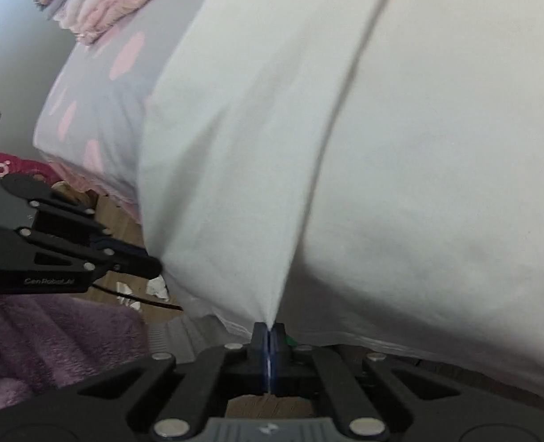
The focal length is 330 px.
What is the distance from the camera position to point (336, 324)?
0.132 meters

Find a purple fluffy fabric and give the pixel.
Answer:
(10,353)

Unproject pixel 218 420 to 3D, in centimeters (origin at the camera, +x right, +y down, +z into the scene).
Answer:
(-1.0, 3.8, 5.5)

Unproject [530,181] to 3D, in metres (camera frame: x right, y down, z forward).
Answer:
(0.081, -0.015, 0.081)

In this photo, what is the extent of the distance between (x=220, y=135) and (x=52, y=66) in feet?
5.222

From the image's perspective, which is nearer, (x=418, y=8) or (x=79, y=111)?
(x=418, y=8)

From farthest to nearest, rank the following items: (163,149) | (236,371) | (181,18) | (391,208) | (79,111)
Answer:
(79,111), (181,18), (163,149), (391,208), (236,371)

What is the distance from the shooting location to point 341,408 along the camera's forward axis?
0.060m

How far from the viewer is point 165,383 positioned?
73 millimetres

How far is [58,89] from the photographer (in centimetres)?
56.3

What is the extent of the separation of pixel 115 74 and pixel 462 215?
0.370 meters

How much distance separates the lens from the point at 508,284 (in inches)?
3.21

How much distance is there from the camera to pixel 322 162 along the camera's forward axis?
0.406 ft

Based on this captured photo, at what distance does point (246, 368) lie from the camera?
8.8cm

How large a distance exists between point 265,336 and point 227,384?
0.091 feet

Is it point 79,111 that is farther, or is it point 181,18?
point 79,111

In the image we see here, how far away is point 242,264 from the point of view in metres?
0.132

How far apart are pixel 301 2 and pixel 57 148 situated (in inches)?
15.99
